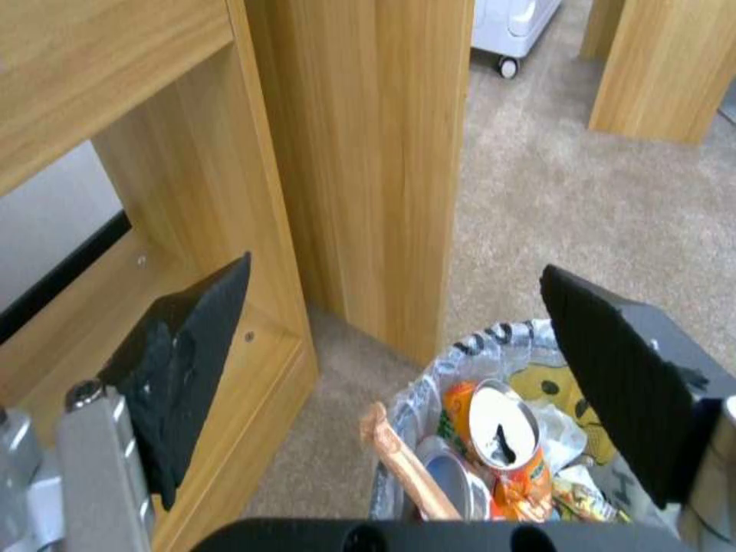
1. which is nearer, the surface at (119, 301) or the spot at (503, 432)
spot at (503, 432)
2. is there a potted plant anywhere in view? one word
No
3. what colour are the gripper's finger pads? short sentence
The finger pads are black.
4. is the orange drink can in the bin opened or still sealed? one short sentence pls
The orange can is opened.
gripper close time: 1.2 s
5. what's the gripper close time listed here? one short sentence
The gripper close time is 1.2 s.
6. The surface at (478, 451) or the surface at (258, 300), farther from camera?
surface at (258, 300)
